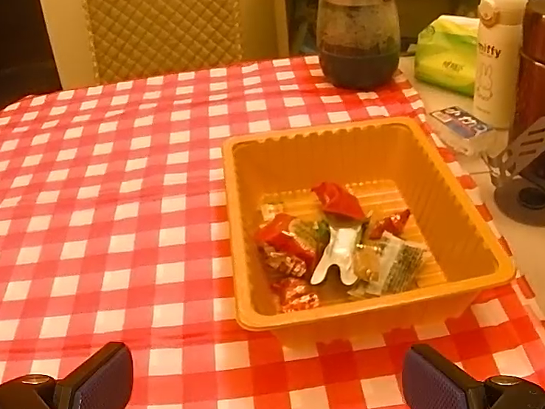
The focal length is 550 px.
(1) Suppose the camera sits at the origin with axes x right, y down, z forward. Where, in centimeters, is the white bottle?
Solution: (28.6, -25.4, 59.8)
